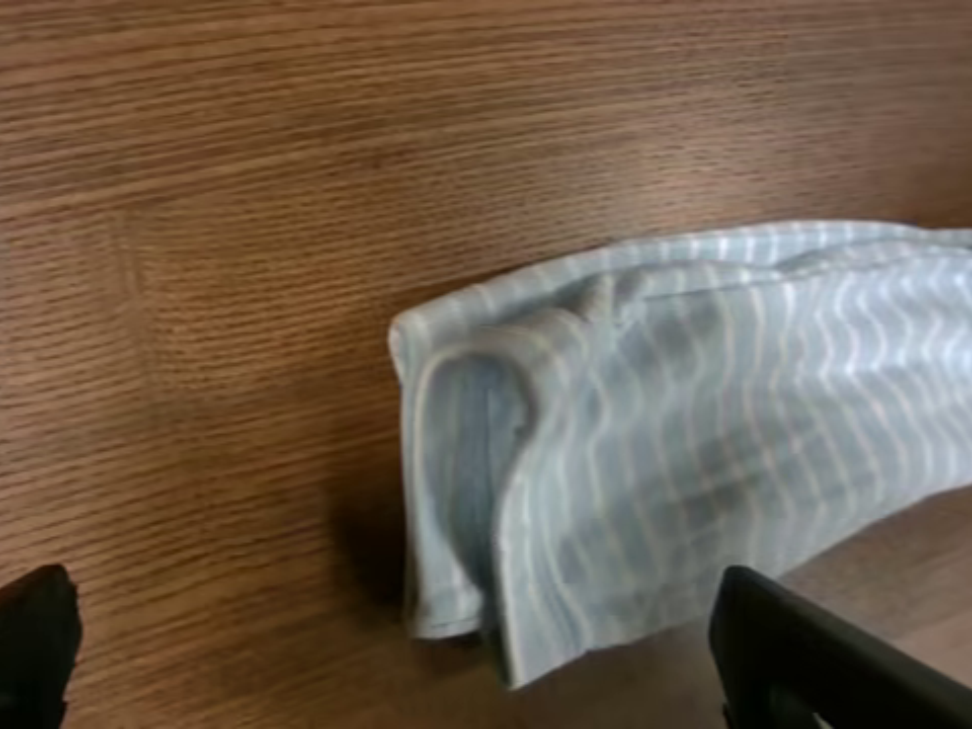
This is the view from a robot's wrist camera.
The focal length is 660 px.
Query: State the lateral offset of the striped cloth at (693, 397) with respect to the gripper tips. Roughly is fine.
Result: 9 centimetres to the right, more or less.
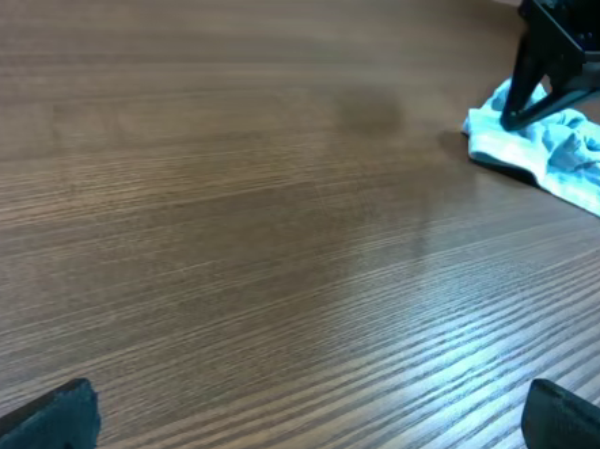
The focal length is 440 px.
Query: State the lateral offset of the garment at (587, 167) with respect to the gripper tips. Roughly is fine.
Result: 25 centimetres to the right, more or less.
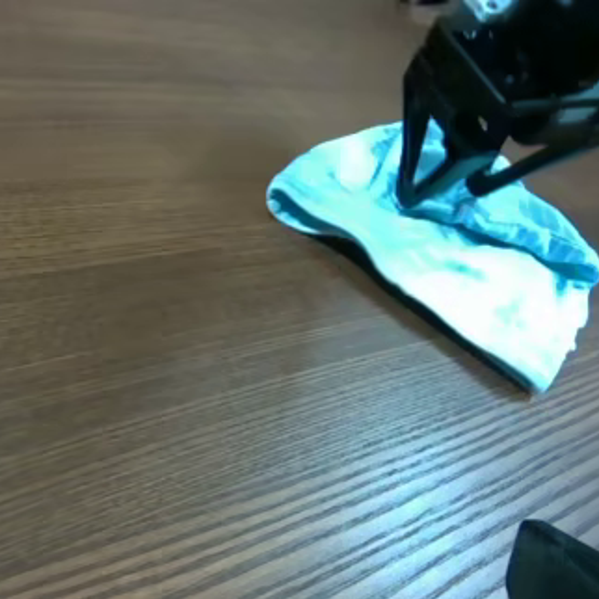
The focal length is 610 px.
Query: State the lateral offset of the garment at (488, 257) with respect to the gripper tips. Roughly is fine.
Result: 16 centimetres to the right, more or less.
